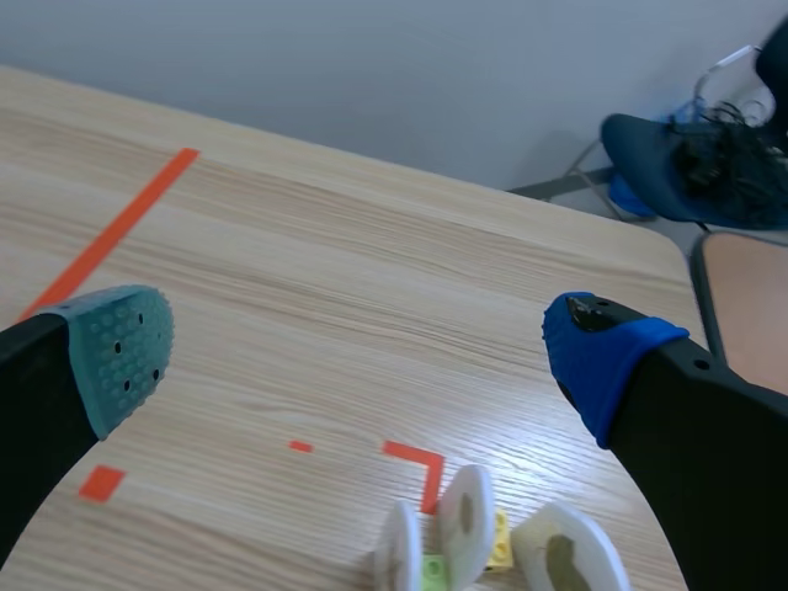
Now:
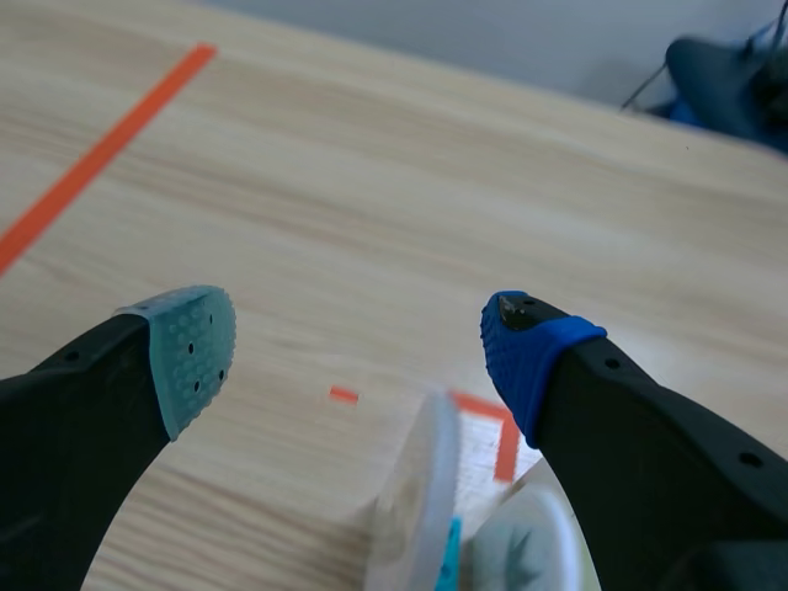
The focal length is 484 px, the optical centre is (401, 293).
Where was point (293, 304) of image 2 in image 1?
[261, 373]
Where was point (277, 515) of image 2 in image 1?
[246, 546]
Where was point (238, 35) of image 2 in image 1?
[217, 140]
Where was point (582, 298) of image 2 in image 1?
[498, 362]
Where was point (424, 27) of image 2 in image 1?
[384, 109]
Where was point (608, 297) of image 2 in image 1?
[519, 360]
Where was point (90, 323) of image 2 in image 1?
hidden
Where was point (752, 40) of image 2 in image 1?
[674, 116]
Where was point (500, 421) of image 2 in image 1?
[426, 466]
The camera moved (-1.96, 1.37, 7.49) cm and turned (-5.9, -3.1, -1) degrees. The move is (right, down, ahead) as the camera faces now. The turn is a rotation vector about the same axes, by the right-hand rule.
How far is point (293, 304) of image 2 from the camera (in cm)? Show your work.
Match in image 1: (261, 373)
Lens distortion: small
Without the rotation = (261, 373) rotated by (5.9, 3.1, 1) degrees = (289, 320)
Shift in y = 320 − 304 = 16 px
Pixels from centre = 320 − 293 = 27 px
Depth = (focal length × move down − pixels from centre × move ahead) ÷ shift = (484 × 1.37 − 27 × 7.49) ÷ 16 = (663.08 − 202.23) ÷ 16 = 460.85 ÷ 16 = 28.8 cm
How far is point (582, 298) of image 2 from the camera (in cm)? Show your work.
Match in image 1: (498, 362)
Lens distortion: small
Without the rotation = (498, 362) rotated by (5.9, 3.1, 1) degrees = (524, 314)
Shift in x = 524 − 582 = -58 px
Pixels from centre = 524 − 401 = 123 px
Depth = (focal length × move right − pixels from centre × move ahead) ÷ shift = (484 × (-1.96) − 123 × 7.49) ÷ (-58) = (-948.64 − 921.27) ÷ (-58) = -1869.91 ÷ (-58) = 32.2 cm
